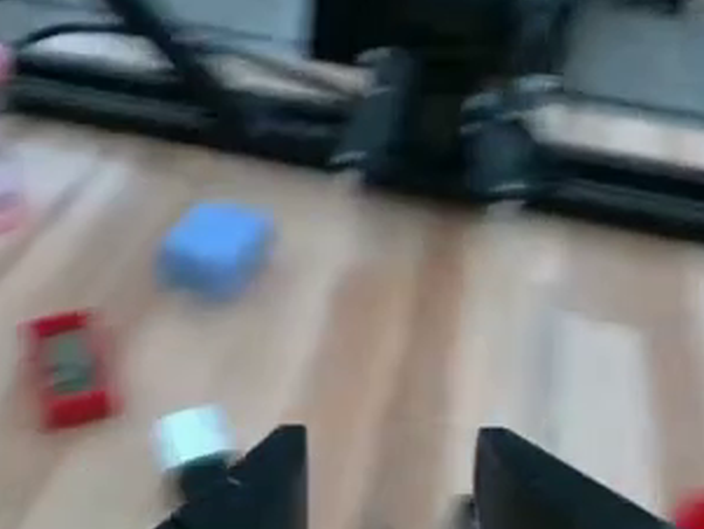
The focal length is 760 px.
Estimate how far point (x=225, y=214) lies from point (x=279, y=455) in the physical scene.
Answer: ~356 millimeters
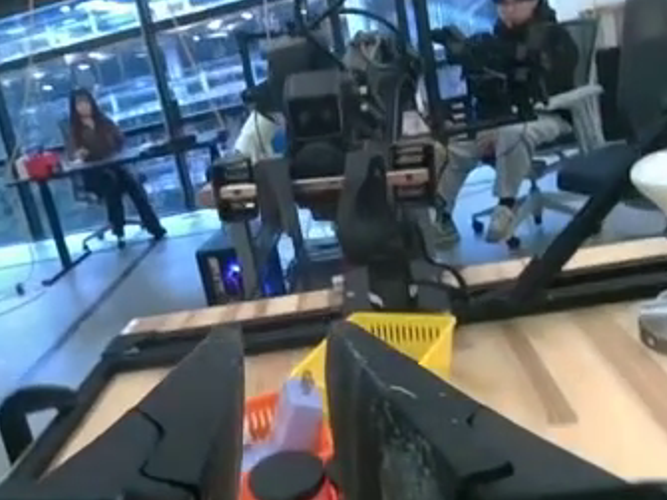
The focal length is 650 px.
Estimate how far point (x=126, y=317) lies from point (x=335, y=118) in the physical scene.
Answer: ~3103 millimeters
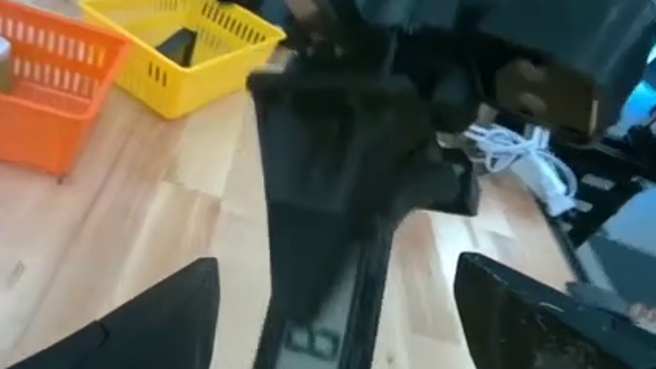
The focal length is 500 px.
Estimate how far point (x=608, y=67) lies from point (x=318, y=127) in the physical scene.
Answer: ~88 millimeters
